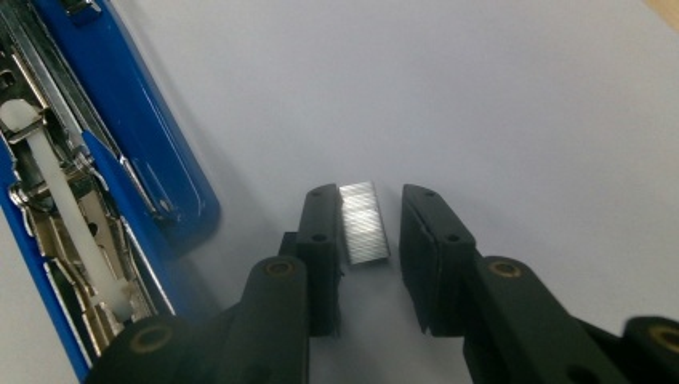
The range from the camera to the surface at (178, 172) is 10.6 centimetres.
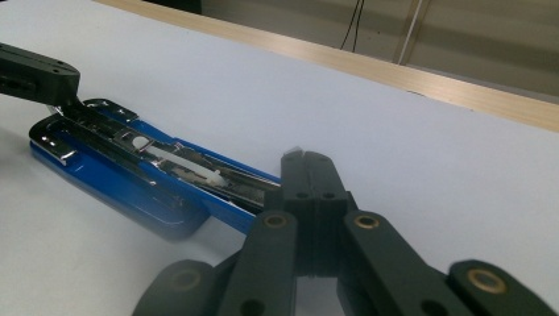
The range from the camera to the surface at (154, 46) is 31.0 centimetres.
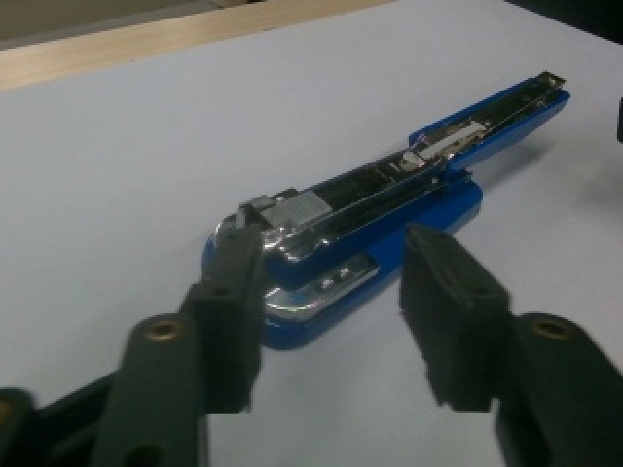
The range from the camera to the surface at (47, 246) is 16.3 centimetres.
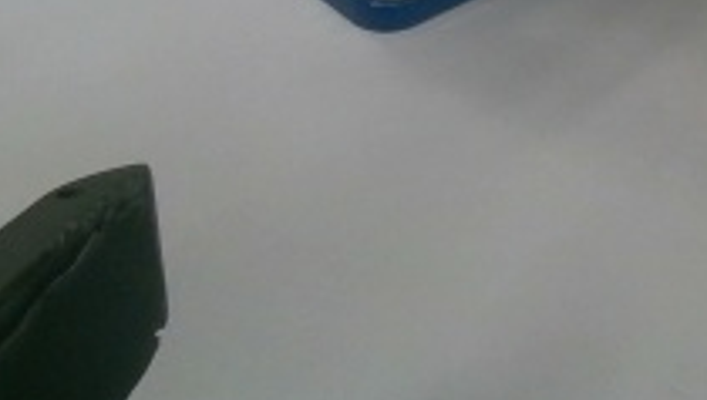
The range from the camera to the surface at (658, 159) is 20.2 centimetres.
